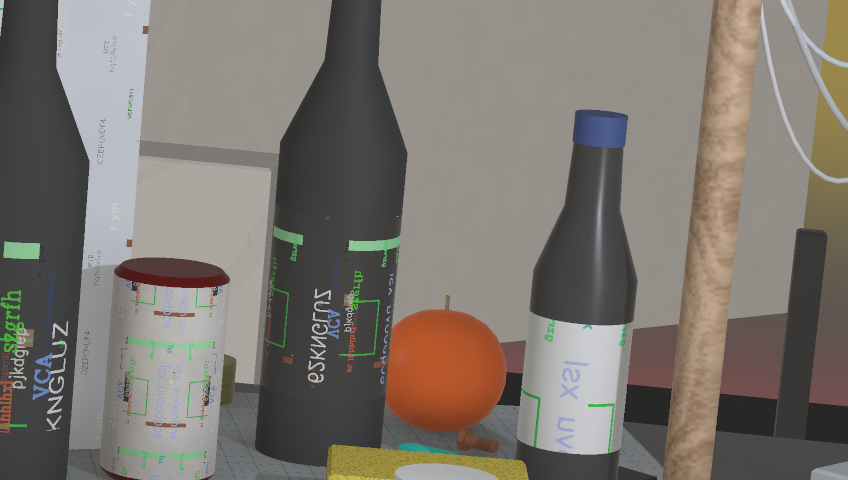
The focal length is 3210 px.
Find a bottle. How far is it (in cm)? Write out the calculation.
Pixel: (581, 318)
Endpoints: (531, 291), (635, 301)
Size in pixels = √((635 − 531)² + (301 − 291)²) = 104 px
Physical size ≈ 6.0 cm
Depth = focal length × physical size ÷ size in pixels = 3210 × 6.0 ÷ 104 = 185.2 cm
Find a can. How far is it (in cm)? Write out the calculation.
Pixel: (164, 369)
Endpoints: (107, 366), (222, 374)
Size in pixels = √((222 − 107)² + (374 − 366)²) = 115 px
Physical size ≈ 6.5 cm
Depth = focal length × physical size ÷ size in pixels = 3210 × 6.5 ÷ 115 = 181.4 cm
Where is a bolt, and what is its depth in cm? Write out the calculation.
Pixel: (475, 442)
Endpoints: (456, 438), (497, 441)
Size in pixels = √((497 − 456)² + (441 − 438)²) = 41 px
Physical size ≈ 2.6 cm
Depth = focal length × physical size ÷ size in pixels = 3210 × 2.6 ÷ 41 = 203.6 cm
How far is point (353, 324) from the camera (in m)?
1.891
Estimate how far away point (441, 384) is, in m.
1.980
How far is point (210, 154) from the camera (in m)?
4.219
